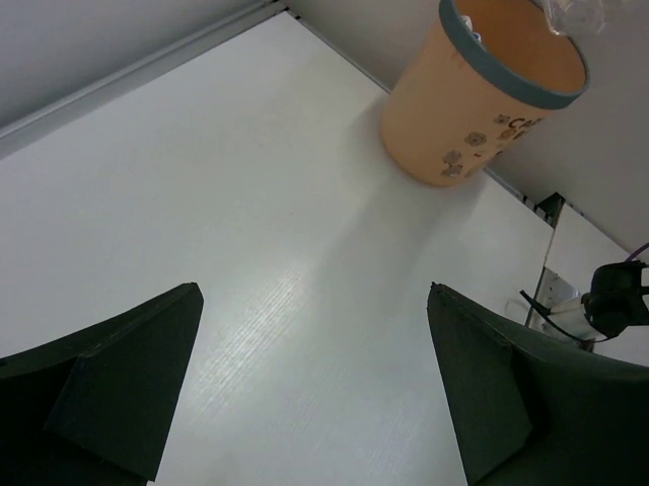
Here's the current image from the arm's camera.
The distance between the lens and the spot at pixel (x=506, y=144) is 61.6 cm.
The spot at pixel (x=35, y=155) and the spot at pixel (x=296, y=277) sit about 35.5 cm from each other.
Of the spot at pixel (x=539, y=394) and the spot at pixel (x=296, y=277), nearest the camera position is the spot at pixel (x=539, y=394).
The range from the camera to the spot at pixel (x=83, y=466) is 8.1 cm.
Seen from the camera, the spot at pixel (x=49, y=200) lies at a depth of 46.2 cm.
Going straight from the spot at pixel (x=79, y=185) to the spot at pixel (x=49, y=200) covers 3.7 cm.
